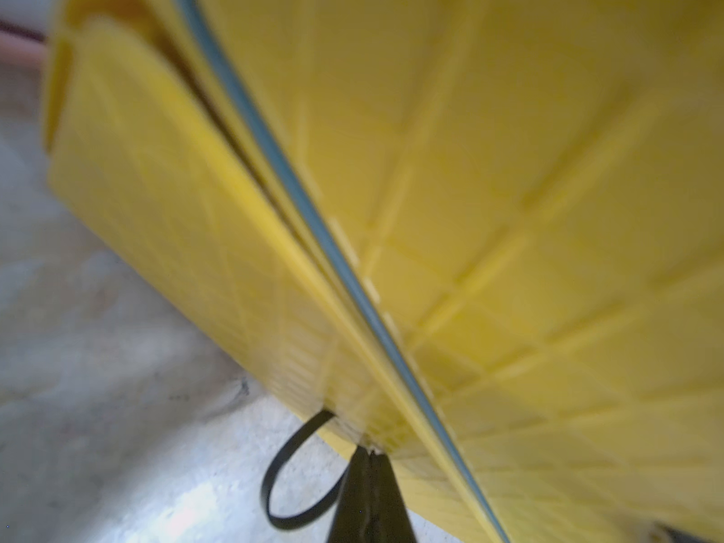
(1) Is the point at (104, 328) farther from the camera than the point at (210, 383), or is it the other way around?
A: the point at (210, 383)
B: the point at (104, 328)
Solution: A
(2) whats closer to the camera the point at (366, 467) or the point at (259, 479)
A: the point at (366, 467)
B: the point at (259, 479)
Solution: A
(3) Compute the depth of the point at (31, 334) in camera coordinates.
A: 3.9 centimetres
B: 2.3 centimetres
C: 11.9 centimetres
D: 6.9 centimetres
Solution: D
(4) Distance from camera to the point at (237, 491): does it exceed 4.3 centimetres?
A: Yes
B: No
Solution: A
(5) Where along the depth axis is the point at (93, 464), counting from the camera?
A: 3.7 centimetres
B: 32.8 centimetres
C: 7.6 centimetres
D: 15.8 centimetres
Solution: C
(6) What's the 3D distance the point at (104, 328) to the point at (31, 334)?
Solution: 1.3 centimetres
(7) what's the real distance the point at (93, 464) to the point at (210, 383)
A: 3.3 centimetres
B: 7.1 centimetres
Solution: A
